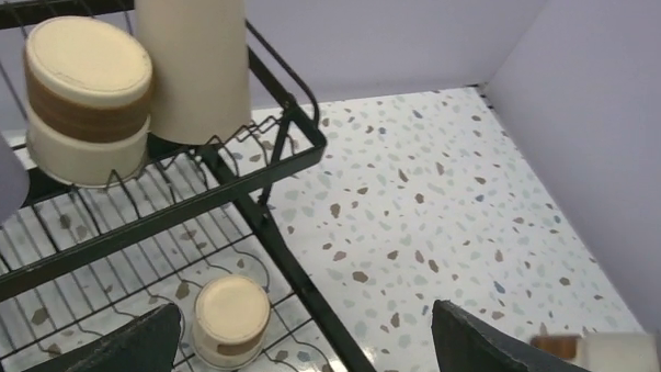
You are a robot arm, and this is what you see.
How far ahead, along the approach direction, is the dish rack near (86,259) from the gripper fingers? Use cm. approximately 6.7 cm
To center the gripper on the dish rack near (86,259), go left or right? left
